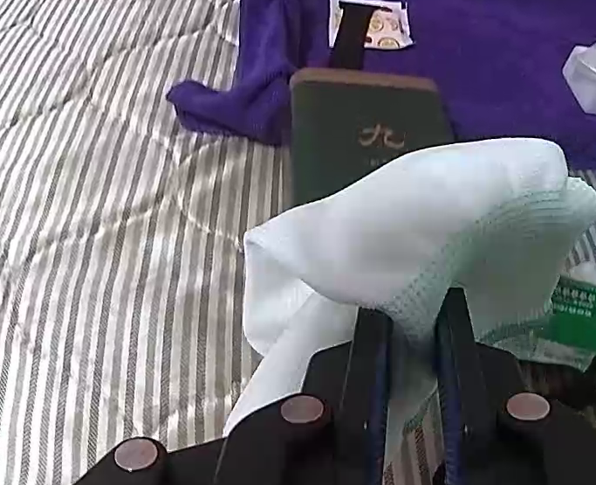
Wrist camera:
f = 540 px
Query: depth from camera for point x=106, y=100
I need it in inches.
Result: 12.7 in
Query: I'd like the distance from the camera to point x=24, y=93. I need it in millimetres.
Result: 317 mm
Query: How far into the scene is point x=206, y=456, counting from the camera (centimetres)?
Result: 8.1 cm
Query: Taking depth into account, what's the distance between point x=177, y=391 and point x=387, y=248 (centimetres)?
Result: 15.6 cm
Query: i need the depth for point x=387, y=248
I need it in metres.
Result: 0.110 m
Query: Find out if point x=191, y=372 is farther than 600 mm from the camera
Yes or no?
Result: no
